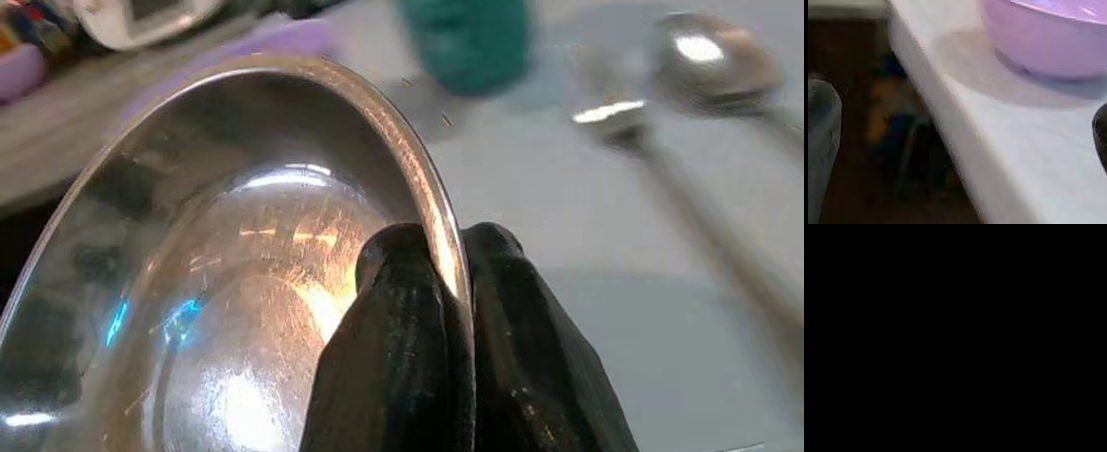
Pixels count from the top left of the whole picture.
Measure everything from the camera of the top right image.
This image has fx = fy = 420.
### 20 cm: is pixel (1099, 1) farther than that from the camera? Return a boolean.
true

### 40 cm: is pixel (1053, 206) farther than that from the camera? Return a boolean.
false

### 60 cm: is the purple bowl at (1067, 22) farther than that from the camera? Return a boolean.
false

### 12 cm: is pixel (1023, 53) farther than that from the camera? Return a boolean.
true

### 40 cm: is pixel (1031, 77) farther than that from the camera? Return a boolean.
false

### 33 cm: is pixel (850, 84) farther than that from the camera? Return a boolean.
true

